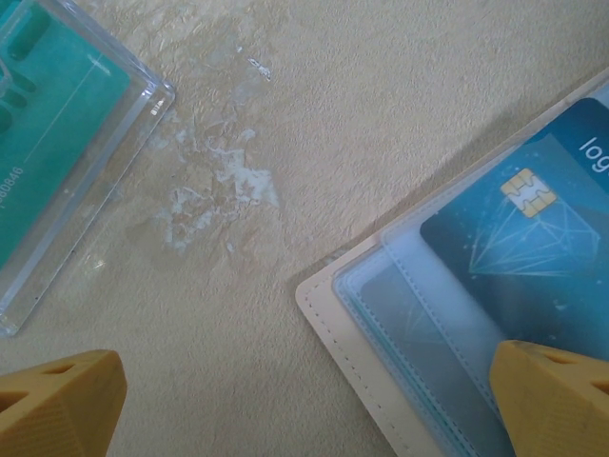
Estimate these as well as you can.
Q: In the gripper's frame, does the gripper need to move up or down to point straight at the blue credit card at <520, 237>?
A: Up
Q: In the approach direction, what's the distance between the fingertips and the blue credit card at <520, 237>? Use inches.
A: 0.6 inches
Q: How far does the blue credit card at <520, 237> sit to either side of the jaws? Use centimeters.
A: Right by 5.5 centimeters
